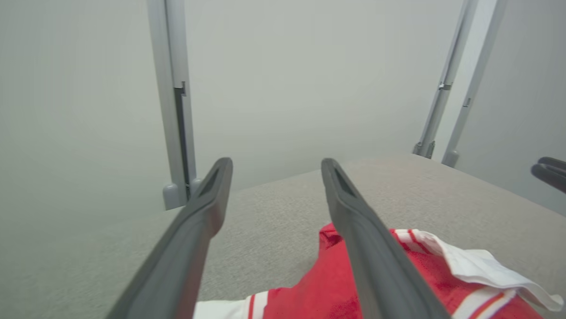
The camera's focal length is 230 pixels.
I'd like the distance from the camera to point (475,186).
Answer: 462 mm
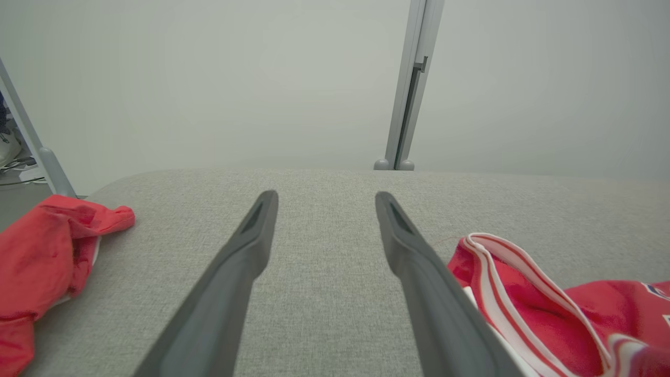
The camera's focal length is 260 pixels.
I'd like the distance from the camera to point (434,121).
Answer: 657 mm
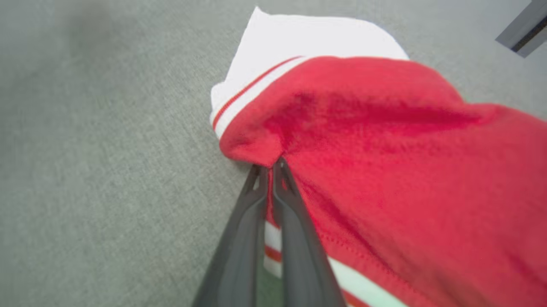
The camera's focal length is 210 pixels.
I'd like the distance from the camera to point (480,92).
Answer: 157 mm
